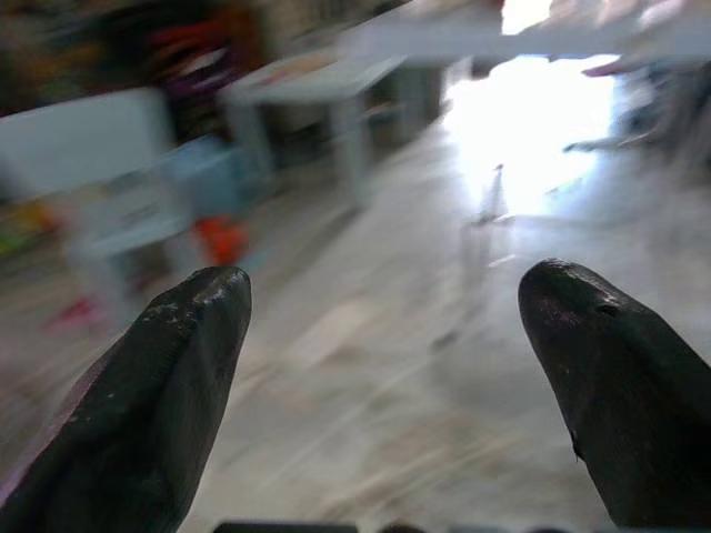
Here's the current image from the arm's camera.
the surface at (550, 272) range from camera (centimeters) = 9.4
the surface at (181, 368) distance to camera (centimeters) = 6.5
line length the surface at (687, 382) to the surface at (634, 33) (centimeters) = 67.4
